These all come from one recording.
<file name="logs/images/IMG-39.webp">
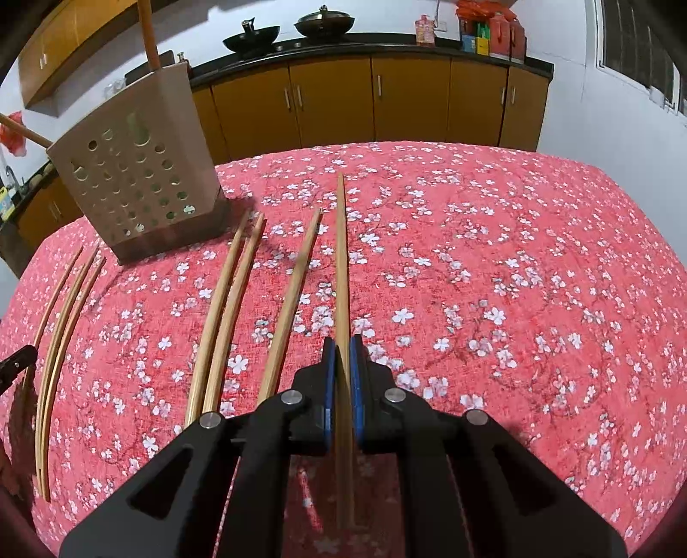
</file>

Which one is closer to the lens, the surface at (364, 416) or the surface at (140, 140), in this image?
the surface at (364, 416)
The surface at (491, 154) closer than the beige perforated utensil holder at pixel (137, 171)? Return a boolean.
false
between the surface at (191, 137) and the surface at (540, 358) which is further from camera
the surface at (191, 137)
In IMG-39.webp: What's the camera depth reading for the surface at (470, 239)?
around 0.178m
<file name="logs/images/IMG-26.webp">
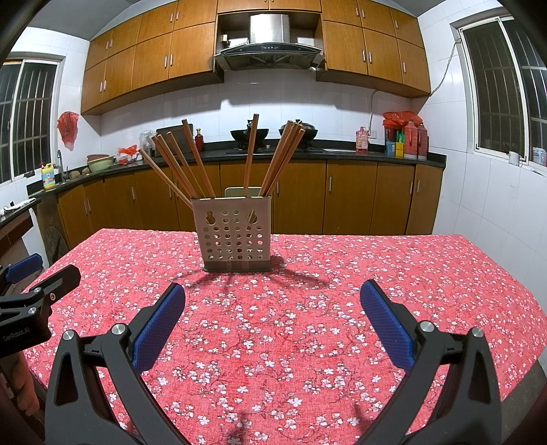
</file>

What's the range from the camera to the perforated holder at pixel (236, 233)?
around 0.353m
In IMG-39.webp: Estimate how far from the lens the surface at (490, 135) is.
around 1.237m
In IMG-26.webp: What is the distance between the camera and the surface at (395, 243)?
around 0.478m
